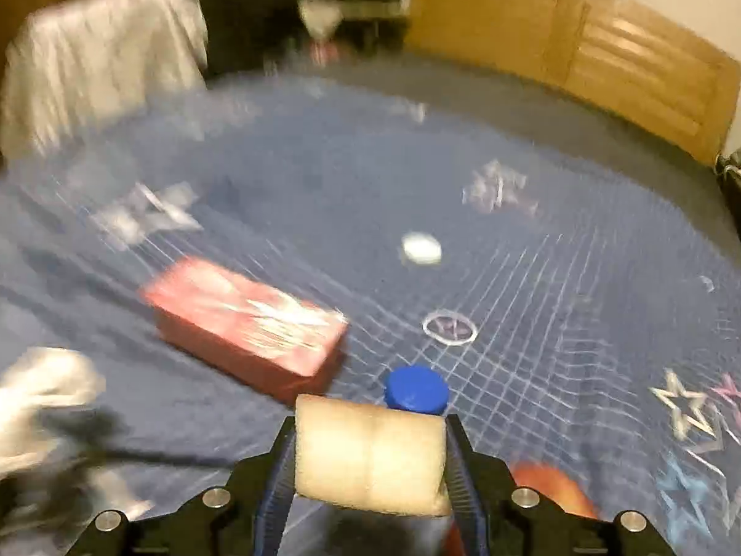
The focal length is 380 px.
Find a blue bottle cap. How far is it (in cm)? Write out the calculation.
Location: (415, 391)
Endpoints: (384, 384), (449, 393)
Size in the image = sqrt((449 - 384)**2 + (393 - 384)**2) = 66 px
Actual size ~ 4.2 cm
Distance from the camera = focal length * actual size / size in the image = 380 * 4.2 / 66 = 24.2 cm
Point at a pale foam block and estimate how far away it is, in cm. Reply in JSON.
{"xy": [369, 454], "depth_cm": 10.7}
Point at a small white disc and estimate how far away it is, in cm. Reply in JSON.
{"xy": [421, 248], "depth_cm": 34.5}
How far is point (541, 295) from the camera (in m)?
0.311
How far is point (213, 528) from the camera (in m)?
0.065
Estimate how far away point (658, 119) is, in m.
0.991
